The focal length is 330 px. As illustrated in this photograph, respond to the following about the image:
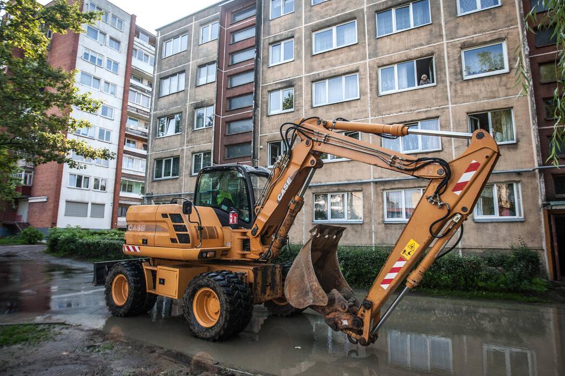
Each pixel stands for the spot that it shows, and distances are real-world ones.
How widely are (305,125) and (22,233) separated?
3121 cm

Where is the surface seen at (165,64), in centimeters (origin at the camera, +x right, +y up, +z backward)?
(-893, 948, -2520)

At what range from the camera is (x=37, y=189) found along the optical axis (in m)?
31.8

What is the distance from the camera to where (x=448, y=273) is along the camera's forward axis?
9.66m

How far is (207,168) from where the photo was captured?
7235 millimetres

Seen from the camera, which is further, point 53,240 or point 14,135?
point 53,240

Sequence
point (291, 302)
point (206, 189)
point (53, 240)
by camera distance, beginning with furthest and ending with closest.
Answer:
point (53, 240), point (206, 189), point (291, 302)

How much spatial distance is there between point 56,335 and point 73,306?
2472 millimetres

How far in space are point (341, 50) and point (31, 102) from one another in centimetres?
1398

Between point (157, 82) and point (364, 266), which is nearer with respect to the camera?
point (364, 266)

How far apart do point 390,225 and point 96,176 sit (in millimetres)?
30710

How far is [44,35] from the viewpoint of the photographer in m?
13.6

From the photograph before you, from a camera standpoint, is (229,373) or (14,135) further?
(14,135)

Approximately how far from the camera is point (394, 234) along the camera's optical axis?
14410mm

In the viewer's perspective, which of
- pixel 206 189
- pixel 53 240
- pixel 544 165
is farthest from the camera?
pixel 53 240

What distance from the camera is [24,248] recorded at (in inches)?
928

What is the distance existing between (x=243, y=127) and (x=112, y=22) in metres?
25.9

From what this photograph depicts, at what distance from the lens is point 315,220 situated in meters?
16.5

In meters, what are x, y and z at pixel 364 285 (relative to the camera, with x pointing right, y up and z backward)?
(2.59, -3.09, -10.40)

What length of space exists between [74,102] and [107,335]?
41.3 feet

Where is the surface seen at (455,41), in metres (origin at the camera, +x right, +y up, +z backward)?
(7.57, 6.45, -14.37)

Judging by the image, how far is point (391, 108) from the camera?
15.3 metres

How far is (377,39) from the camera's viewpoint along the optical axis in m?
16.2
